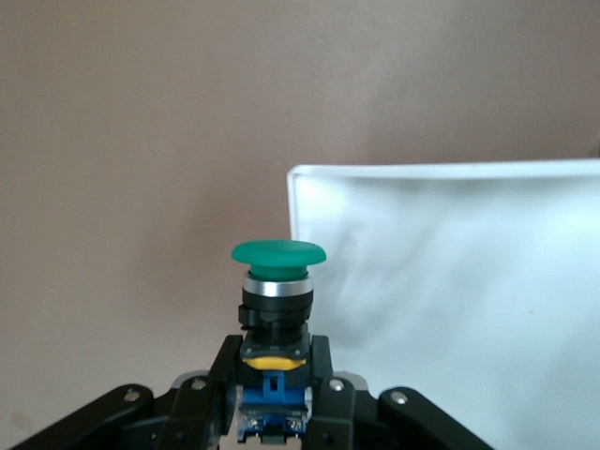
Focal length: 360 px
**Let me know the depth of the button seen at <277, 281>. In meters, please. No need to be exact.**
0.14 metres

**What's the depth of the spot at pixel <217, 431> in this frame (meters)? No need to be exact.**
0.12 metres

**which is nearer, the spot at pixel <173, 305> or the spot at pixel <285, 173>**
The spot at pixel <285, 173>

